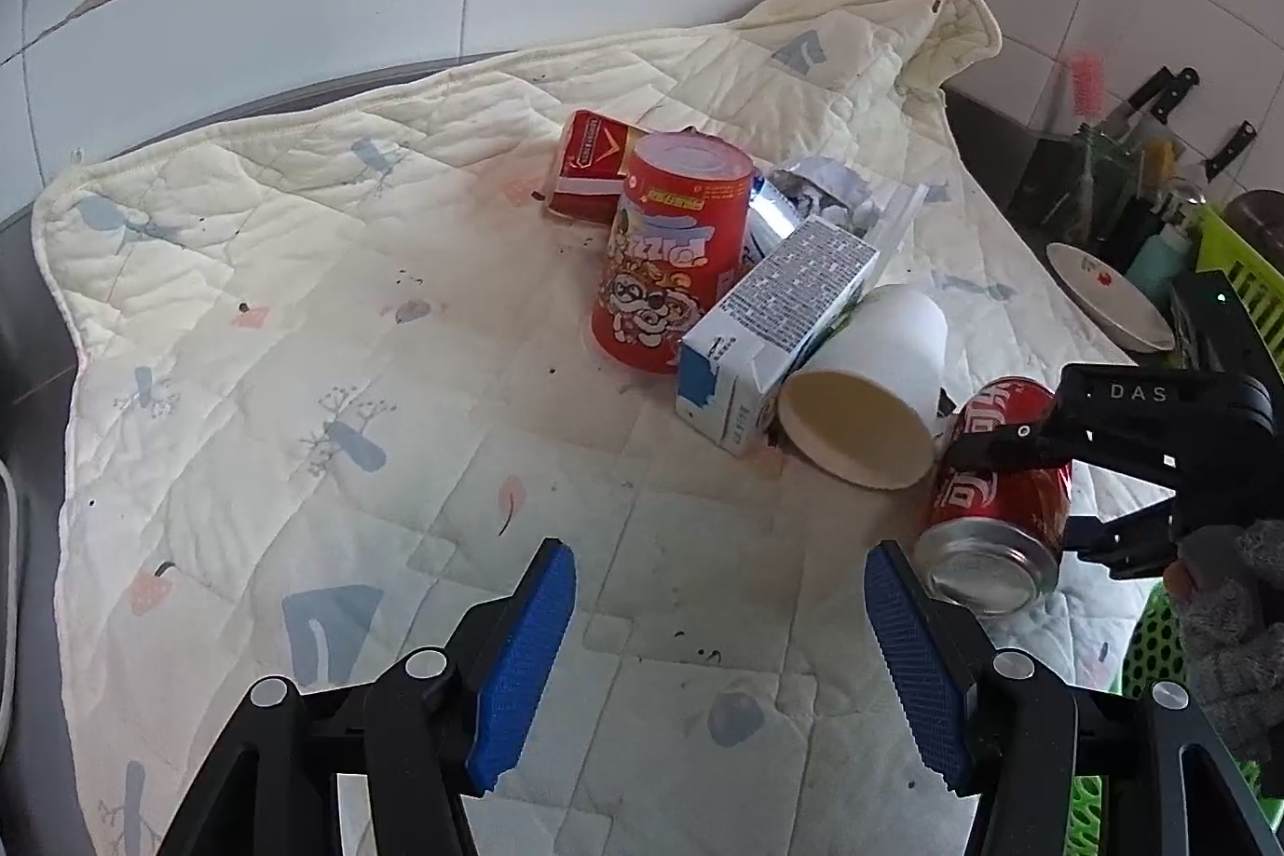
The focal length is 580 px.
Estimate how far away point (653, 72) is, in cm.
39.9
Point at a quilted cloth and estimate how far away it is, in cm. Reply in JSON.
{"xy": [345, 393], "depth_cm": 24.5}
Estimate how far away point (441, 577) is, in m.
0.198
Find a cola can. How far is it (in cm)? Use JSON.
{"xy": [987, 552], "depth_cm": 20.3}
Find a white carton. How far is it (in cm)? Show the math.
Location: (744, 346)
Edges: (723, 297), (808, 353)
Span in pixels = sqrt((808 - 723)^2 + (353 - 297)^2) = 102 px
Actual span ≈ 4.3 cm
Depth = focal length * actual span / span in pixels = 580 * 4.3 / 102 = 24.5 cm
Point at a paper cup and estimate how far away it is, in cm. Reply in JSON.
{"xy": [857, 410], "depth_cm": 24.7}
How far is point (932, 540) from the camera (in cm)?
21.8
